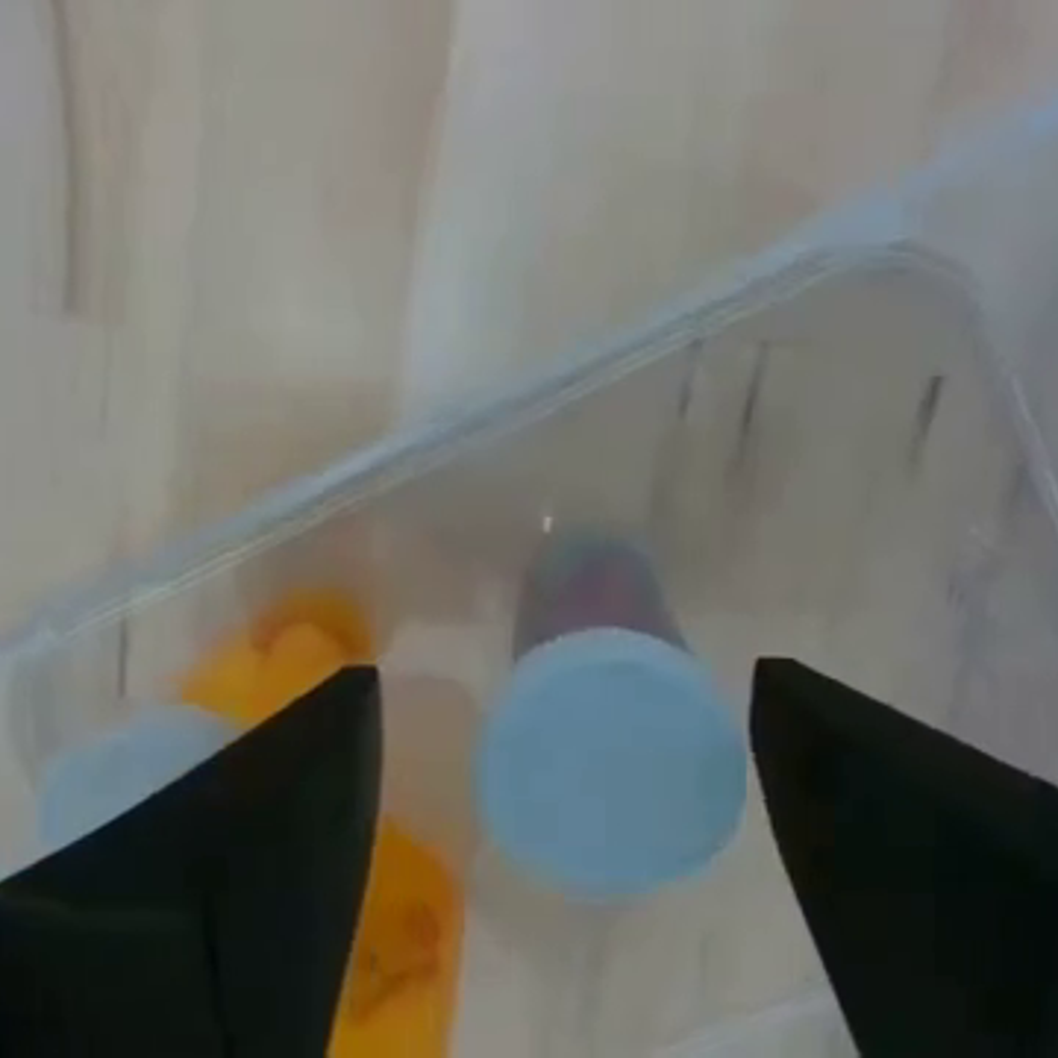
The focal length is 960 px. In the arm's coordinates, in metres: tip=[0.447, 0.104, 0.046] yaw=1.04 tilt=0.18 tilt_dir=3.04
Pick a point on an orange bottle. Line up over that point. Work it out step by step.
Orange bottle: pixel (295, 659)
Going straight down, the gripper lands at: (561, 704)
Error right in the image: about -0.040 m
Error up in the image: about -0.006 m (measured in the arm's xy plane; from this camera angle, the point appears above the landing spot)
Image right, in the arm's axes = (cos(yaw), sin(yaw)) = (cos(1.04), sin(1.04)) = (0.506, 0.862)
Image up, in the arm's axes = (-sin(yaw), cos(yaw)) = (-0.862, 0.506)
Move = error right * image right + error up * image up = -0.040 * (0.506, 0.862) + (-0.006) * (-0.862, 0.506) = (-0.015, -0.038) m
Goal = tip + move = (0.447, 0.104) + (-0.015, -0.038) = (0.432, 0.066) m
Distance to move = sqrt((-0.015)^2 + (-0.038)^2) = 0.041 m
Lined up already (within 0.02 m)? 0.041 >= 0.02, so no
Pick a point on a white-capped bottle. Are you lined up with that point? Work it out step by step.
White-capped bottle: pixel (609, 756)
Going straight down, the gripper lands at: (561, 704)
Error right in the image: about 0.005 m
Error up in the image: about 0.004 m
Image right, in the arm's axes = (cos(yaw), sin(yaw)) = (cos(1.04), sin(1.04)) = (0.506, 0.862)
Image up, in the arm's axes = (-sin(yaw), cos(yaw)) = (-0.862, 0.506)
Move = error right * image right + error up * image up = 0.005 * (0.506, 0.862) + 0.004 * (-0.862, 0.506) = (-0.001, 0.006) m
Goal = tip + move = (0.447, 0.104) + (-0.001, 0.006) = (0.446, 0.110) m
Distance to move = sqrt((-0.001)^2 + 0.006^2) = 0.006 m
Lined up (within 0.02 m)? 0.006 < 0.02, so yes
